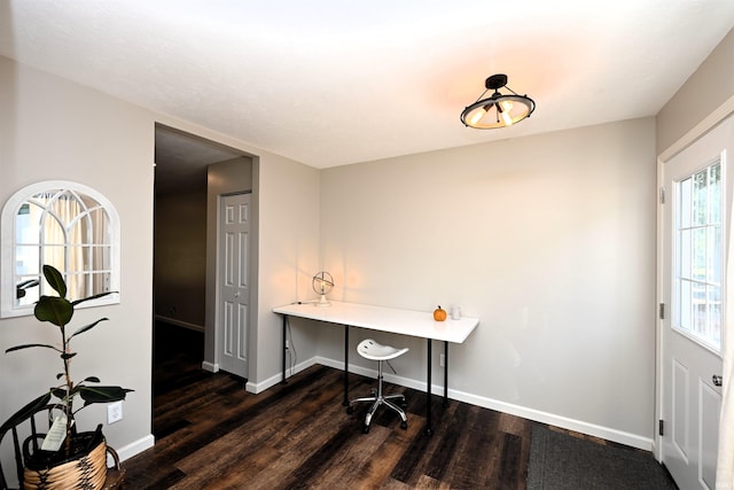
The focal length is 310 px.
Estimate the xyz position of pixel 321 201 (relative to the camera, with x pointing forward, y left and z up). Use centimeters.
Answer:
(397, 58, 56)

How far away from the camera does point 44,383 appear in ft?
5.95

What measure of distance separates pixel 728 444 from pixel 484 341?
5.87 ft

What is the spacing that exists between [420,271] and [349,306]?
91 cm

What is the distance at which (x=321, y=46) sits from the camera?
155 cm

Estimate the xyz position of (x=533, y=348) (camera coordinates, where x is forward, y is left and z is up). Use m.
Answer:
(2.70, -1.46, -0.90)

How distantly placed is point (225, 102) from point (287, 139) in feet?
2.54

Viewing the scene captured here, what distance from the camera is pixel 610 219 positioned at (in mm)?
2432

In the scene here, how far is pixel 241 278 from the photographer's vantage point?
3.48 meters

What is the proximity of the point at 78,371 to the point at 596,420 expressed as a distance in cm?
374

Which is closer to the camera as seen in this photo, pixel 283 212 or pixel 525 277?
pixel 525 277

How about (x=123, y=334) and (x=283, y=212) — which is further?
(x=283, y=212)

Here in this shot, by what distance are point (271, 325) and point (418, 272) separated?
168 centimetres

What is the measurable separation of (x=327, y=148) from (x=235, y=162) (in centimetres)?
115

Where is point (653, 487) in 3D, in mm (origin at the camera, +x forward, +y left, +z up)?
(1946, -1806, -1527)

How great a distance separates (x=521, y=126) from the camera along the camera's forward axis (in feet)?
8.44

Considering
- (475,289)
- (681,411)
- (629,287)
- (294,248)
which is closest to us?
(681,411)

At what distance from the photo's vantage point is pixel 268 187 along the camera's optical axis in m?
3.29

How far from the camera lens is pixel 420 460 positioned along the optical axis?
219 cm

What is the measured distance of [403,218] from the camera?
339 cm

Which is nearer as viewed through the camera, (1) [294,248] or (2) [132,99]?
(2) [132,99]

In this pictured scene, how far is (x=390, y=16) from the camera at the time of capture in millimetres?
1345

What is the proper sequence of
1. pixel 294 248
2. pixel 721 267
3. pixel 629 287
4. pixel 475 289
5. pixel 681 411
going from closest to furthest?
pixel 721 267, pixel 681 411, pixel 629 287, pixel 475 289, pixel 294 248
